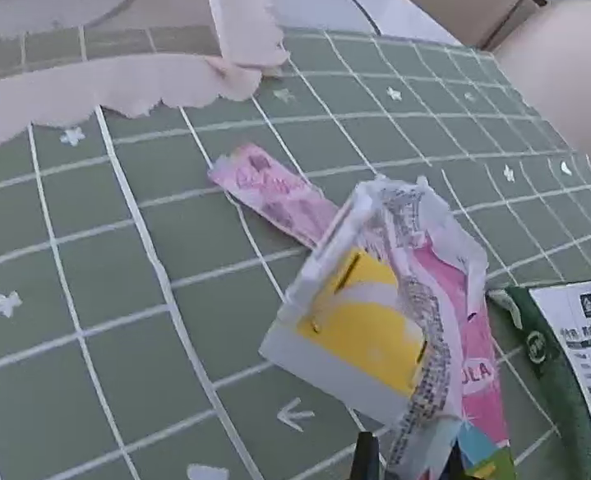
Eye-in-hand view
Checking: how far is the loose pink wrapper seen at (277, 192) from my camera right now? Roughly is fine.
Depth: 10 inches.

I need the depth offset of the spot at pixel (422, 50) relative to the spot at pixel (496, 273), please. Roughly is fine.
I'd say 7 inches.

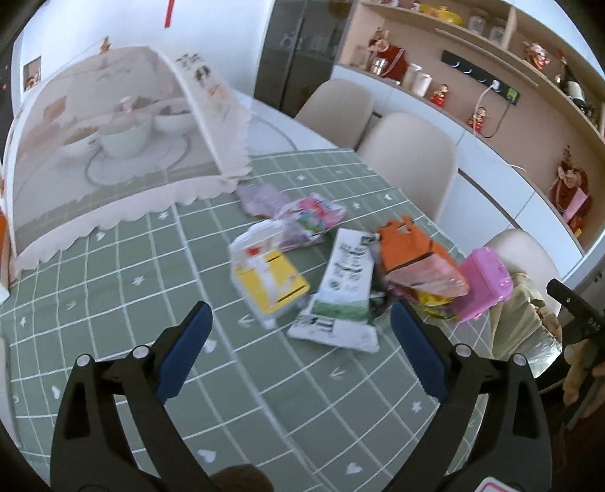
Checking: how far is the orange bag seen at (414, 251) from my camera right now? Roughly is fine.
Depth: 9 inches.

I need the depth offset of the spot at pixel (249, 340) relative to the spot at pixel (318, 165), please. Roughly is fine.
I'd say -10 inches.

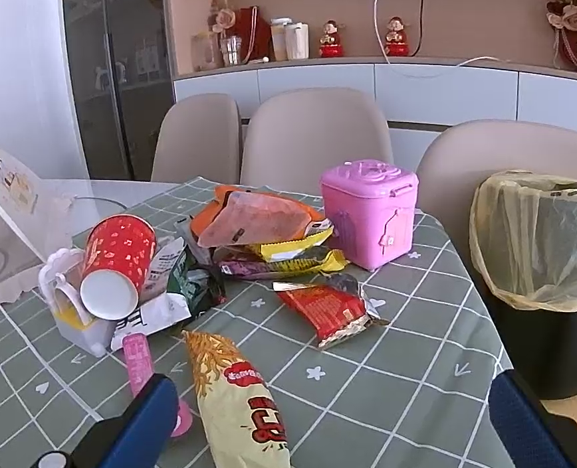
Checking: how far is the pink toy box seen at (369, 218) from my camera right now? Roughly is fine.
Depth: 15 inches.

